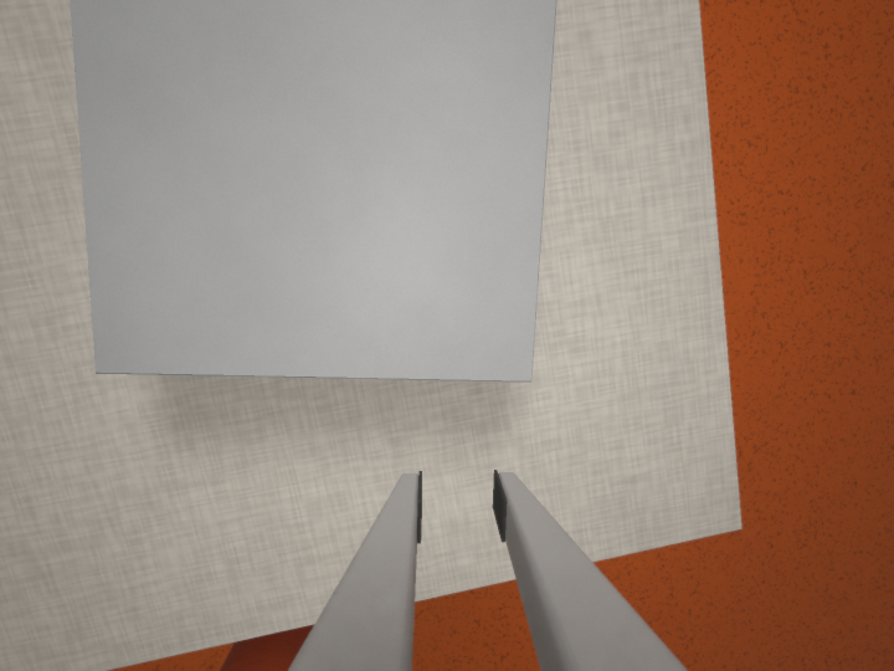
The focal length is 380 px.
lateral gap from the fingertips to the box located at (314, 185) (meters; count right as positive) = -0.059
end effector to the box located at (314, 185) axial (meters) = 0.064
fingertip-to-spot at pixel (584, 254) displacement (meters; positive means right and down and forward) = [0.083, -0.080, 0.112]
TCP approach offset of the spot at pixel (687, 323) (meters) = 0.112
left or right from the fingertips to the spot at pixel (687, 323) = right
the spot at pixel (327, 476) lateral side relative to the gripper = left
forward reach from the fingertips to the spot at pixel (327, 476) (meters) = 0.100
